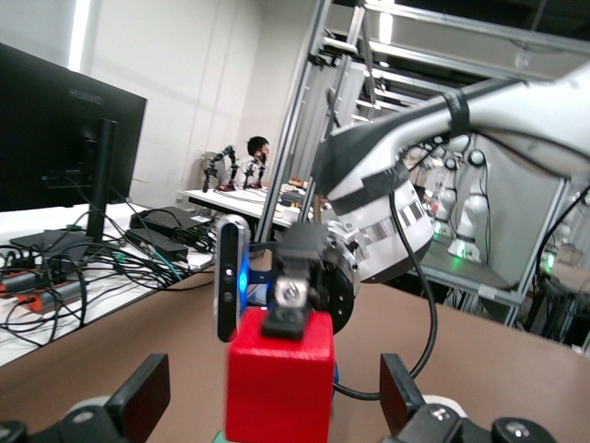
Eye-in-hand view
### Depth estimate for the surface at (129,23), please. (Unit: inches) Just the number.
108.2

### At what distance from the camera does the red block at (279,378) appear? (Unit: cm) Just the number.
16.3

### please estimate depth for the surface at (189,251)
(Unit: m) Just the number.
1.116

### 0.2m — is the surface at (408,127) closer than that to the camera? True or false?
False

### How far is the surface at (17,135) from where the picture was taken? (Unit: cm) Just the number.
72.1

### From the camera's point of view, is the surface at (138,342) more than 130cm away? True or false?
False

